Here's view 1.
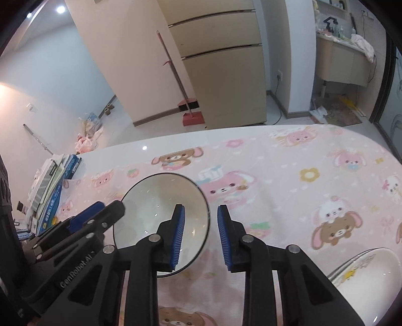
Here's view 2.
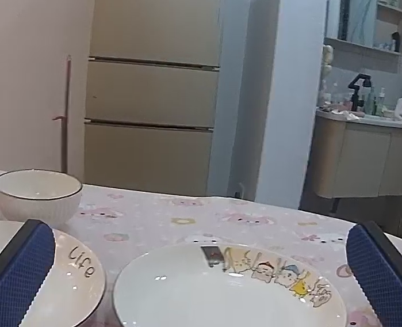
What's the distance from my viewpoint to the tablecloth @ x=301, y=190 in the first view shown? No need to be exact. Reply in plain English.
The tablecloth @ x=301, y=190 in the first view shown lies at roughly 0.18 meters from the camera.
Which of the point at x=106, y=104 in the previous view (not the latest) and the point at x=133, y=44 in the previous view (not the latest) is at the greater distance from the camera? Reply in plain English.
Seen from the camera, of the point at x=106, y=104 in the previous view (not the latest) and the point at x=133, y=44 in the previous view (not the latest) the further one is the point at x=106, y=104 in the previous view (not the latest).
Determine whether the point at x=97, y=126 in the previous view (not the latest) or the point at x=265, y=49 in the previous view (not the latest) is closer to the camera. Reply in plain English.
Looking at the point at x=97, y=126 in the previous view (not the latest) and the point at x=265, y=49 in the previous view (not the latest), the camera sits closer to the point at x=265, y=49 in the previous view (not the latest).
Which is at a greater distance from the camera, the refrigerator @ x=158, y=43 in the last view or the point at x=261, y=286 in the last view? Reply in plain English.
Depth comparison of the refrigerator @ x=158, y=43 in the last view and the point at x=261, y=286 in the last view: the farther is the refrigerator @ x=158, y=43 in the last view.
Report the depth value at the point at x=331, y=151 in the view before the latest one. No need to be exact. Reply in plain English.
The scene depth at the point at x=331, y=151 in the view before the latest one is 0.19 meters.
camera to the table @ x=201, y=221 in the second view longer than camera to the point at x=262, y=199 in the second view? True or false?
False.
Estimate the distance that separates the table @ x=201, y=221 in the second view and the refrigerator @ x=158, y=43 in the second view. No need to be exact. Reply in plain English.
The vector from the table @ x=201, y=221 in the second view to the refrigerator @ x=158, y=43 in the second view has a length of 0.96 meters.
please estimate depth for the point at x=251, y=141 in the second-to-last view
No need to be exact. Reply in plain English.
The camera's distance to the point at x=251, y=141 in the second-to-last view comes out to 0.25 meters.
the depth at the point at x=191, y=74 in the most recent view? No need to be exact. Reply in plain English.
The point at x=191, y=74 in the most recent view lies at roughly 1.35 meters from the camera.
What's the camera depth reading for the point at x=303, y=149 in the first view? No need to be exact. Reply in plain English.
Seen from the camera, the point at x=303, y=149 in the first view lies at a depth of 0.21 meters.
